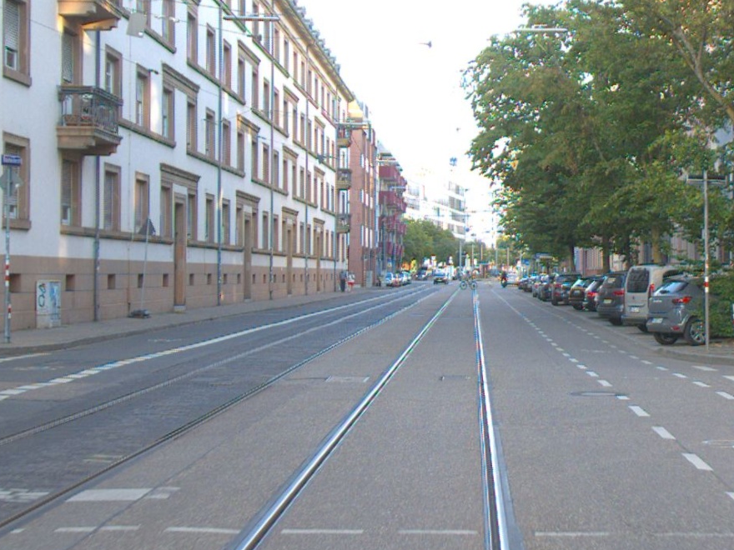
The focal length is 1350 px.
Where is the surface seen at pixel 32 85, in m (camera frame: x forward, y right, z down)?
(32.58, -7.79, -4.24)

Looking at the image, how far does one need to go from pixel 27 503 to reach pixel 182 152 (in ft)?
132

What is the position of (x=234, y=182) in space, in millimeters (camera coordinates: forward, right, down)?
(59450, -5689, -3825)

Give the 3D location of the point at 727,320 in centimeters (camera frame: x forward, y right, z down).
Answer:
(2817, 768, 92)

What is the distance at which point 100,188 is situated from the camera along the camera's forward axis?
38408 mm

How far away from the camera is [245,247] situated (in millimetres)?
61890

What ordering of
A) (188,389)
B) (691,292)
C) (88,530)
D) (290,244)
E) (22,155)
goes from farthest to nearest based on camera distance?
1. (290,244)
2. (22,155)
3. (691,292)
4. (188,389)
5. (88,530)

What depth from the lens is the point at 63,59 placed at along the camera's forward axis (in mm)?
35018

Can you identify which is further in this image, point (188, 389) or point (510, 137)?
point (510, 137)

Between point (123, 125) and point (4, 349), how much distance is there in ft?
50.6

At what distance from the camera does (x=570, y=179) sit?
52250 millimetres

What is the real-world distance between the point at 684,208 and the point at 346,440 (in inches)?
651

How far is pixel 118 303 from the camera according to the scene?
40.4m

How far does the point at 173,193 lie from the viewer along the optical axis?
4757 cm

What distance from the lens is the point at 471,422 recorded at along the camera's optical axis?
542 inches

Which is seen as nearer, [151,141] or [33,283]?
[33,283]

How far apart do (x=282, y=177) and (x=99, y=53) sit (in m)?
36.1

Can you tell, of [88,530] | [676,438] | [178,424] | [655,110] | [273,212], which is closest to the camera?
[88,530]

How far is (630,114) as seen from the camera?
139 feet

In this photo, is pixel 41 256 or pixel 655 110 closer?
pixel 41 256

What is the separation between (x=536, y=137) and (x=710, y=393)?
3272cm

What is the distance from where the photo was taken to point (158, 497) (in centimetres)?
925

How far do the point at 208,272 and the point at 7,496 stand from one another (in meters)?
44.3
